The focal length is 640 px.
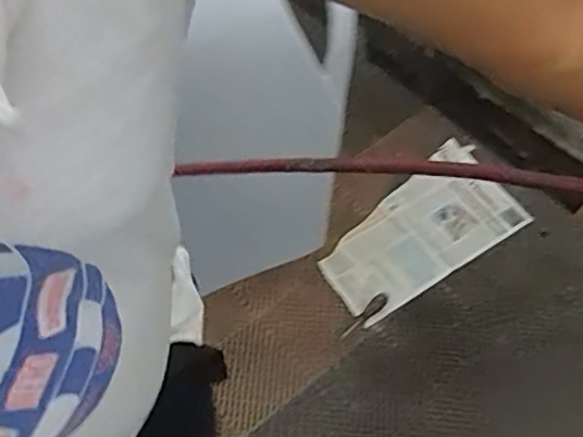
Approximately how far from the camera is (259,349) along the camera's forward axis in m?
1.49

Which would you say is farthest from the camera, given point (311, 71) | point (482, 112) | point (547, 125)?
point (482, 112)

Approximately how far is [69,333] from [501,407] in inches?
53.35

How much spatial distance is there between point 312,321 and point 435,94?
96.4 centimetres

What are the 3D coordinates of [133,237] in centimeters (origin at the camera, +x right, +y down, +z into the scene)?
(-7.5, 0.9, 30.0)

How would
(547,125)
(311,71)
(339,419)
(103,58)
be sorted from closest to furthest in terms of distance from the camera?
(103,58) < (311,71) < (339,419) < (547,125)

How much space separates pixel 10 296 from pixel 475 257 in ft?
4.94

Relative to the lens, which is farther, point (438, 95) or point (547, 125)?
point (438, 95)

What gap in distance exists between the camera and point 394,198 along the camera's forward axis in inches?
68.13

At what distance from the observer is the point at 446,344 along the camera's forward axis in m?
1.53

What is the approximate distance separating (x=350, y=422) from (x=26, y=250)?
1279 millimetres

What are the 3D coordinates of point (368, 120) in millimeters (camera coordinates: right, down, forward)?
(225, -289, 1894)

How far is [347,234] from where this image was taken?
5.385 ft

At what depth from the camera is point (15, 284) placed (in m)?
0.26

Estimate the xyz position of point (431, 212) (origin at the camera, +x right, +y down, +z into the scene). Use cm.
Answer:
(36.9, -1.6, 170.8)

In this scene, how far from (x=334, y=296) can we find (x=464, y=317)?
0.32m

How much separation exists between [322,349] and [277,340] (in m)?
0.11

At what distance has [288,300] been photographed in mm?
1552

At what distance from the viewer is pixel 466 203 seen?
67.52 inches

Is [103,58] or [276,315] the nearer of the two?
[103,58]

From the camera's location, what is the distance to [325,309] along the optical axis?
155.6 cm

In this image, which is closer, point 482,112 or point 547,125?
point 547,125

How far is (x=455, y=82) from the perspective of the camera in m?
2.02
